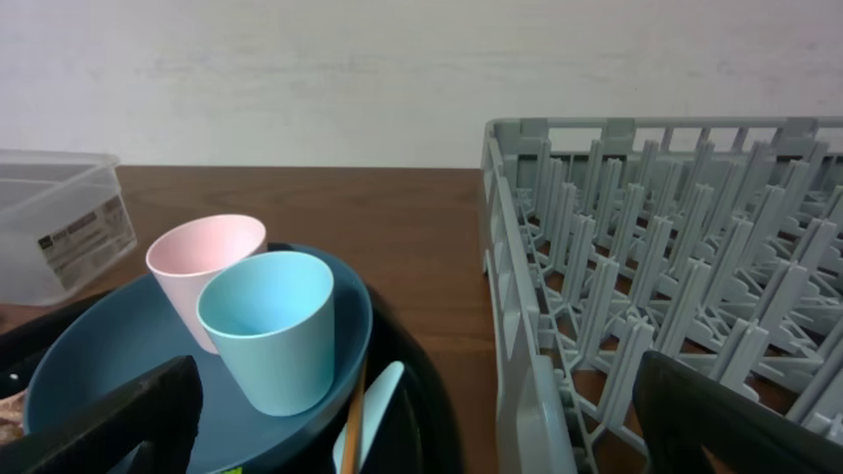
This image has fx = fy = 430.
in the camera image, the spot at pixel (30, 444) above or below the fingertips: below
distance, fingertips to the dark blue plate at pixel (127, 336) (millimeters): 291
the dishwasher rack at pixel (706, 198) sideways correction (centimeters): 22.1 right
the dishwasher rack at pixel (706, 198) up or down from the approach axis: down
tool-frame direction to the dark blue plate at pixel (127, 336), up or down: down
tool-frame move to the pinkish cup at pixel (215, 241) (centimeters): 14.8 left; 6.2 down; 20.6 forward
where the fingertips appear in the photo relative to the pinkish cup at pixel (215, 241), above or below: below
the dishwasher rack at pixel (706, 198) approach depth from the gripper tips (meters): 0.239
